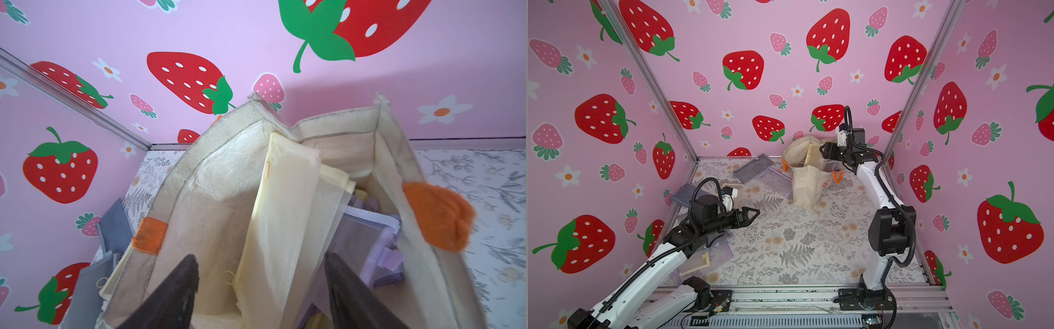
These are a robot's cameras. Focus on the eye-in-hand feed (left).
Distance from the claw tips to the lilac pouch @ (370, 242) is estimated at one hundred seventy-four millimetres.
